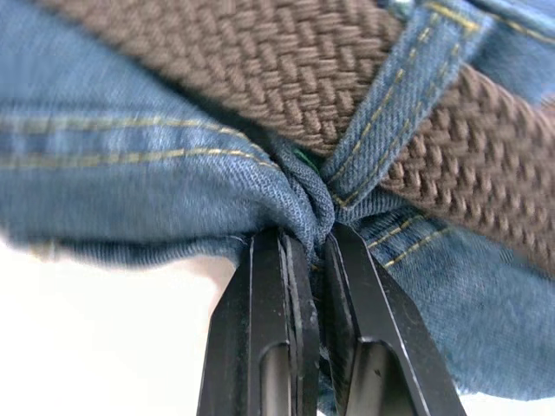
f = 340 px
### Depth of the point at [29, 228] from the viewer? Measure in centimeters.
I'd say 8.0 cm.

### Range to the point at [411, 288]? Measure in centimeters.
Its depth is about 9.5 cm.

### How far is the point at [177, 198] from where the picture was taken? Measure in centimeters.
7.5 cm.

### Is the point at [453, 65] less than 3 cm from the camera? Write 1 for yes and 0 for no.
0

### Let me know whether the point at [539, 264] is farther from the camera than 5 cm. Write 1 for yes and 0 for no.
1

